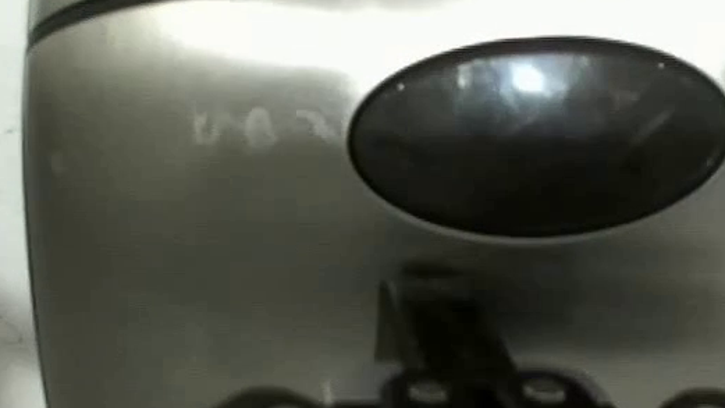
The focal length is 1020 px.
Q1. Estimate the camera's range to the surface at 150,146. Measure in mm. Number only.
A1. 181

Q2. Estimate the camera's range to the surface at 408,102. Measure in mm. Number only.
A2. 173

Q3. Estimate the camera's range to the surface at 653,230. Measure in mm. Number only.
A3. 176

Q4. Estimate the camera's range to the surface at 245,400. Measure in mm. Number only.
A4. 120

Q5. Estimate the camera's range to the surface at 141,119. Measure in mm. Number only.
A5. 181

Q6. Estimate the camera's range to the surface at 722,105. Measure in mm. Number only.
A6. 170

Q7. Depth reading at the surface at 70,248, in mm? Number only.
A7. 197

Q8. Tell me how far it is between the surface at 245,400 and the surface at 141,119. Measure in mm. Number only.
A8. 76

